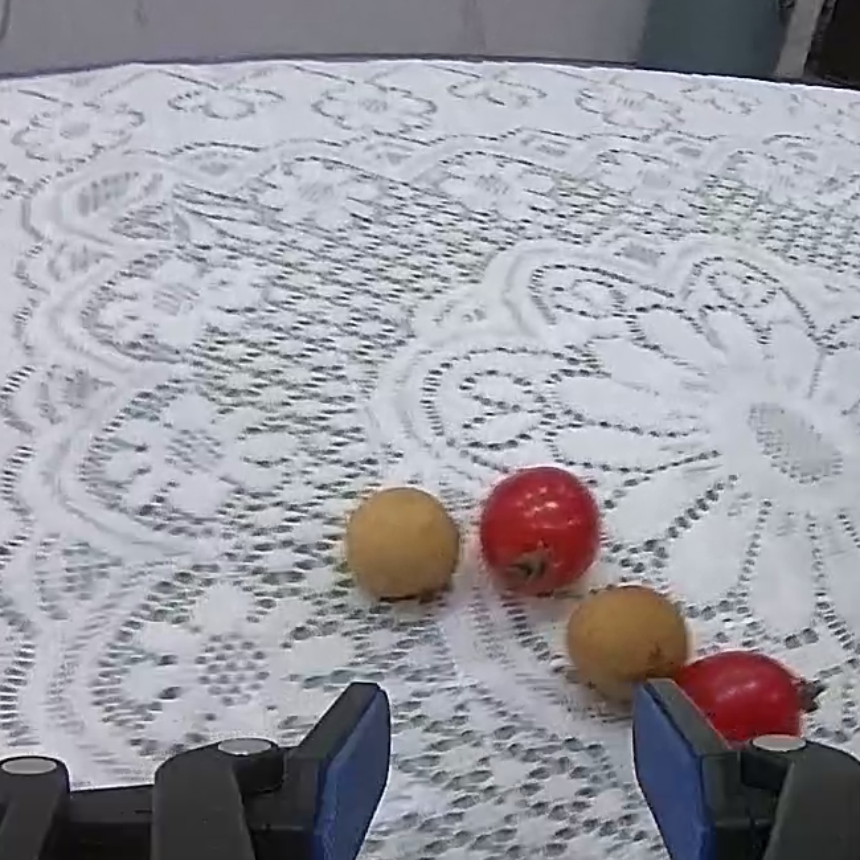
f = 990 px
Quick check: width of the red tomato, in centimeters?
Approx. 2.9 centimetres.

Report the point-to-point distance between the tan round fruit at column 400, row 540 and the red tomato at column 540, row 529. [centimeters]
Approx. 3.3 centimetres.

